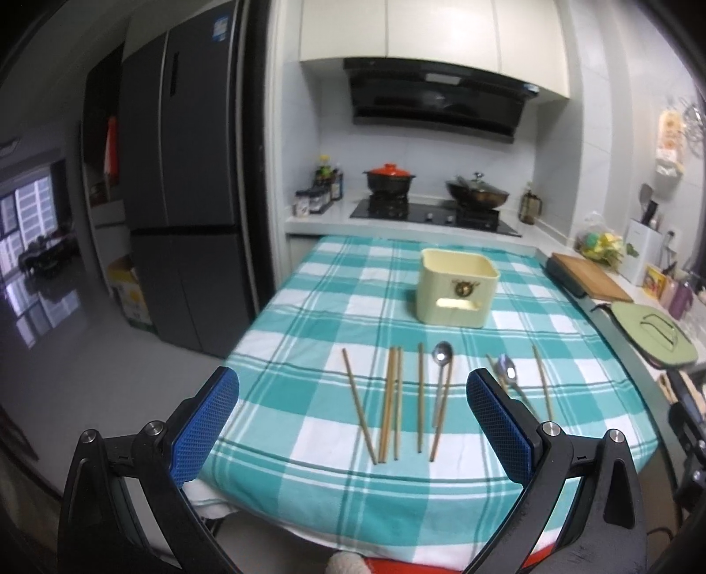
1. How long would a straight line from the spot at (310, 95) to the spot at (535, 479) be? Use mm. No need to be exact.
1484 millimeters
2. Measure how far the spot at (489, 299) and the spot at (490, 336) are from each other. Use mm. No need to be exact.
80 millimeters
3. Could you estimate how far the spot at (535, 479) is from the camera? Use mm. No need to be exact.
46 millimeters
4. How much depth separates the spot at (489, 299) from the spot at (234, 287)? Use mm. No need to be exact.
647 millimeters
